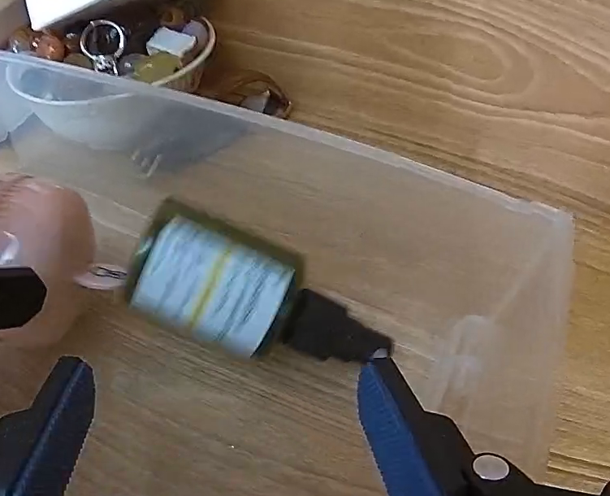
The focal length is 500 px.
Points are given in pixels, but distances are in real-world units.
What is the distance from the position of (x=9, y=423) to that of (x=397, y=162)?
125 millimetres

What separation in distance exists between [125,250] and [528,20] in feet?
0.72

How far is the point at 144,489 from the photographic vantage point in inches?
5.89

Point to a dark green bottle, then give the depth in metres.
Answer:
(222, 289), 0.146 metres

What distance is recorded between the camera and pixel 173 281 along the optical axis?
0.14 m

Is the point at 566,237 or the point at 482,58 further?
the point at 482,58

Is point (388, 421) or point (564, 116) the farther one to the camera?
point (564, 116)

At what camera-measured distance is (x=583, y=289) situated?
224mm

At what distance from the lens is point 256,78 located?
0.28 metres

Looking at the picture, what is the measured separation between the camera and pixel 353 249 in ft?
0.60

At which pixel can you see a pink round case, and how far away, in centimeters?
(36, 254), 14.2 centimeters

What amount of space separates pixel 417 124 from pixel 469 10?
0.07 m

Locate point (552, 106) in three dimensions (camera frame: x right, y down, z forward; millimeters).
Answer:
(134, -73, 236)

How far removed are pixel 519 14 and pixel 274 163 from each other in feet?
0.49

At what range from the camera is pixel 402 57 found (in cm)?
24.7

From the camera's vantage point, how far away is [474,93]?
24.7cm

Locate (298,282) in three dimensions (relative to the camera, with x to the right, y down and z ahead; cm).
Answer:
(-0.2, 1.1, 15.7)

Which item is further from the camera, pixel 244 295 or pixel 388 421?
pixel 244 295

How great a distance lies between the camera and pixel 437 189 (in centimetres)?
15.0

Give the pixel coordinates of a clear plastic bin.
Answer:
(547, 289)
